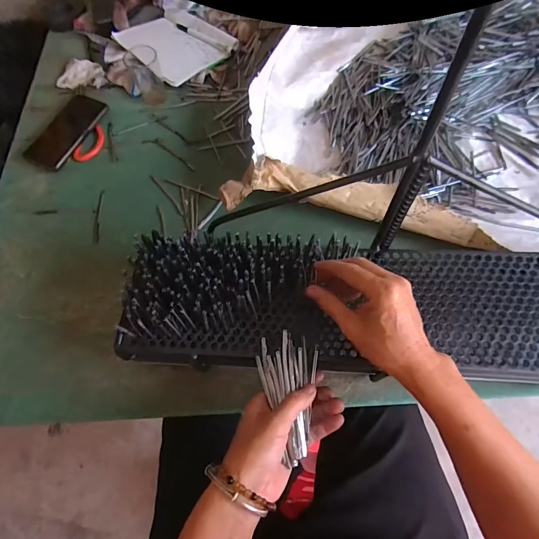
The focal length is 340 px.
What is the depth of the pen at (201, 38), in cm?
69.8
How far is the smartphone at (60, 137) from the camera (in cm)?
61.7
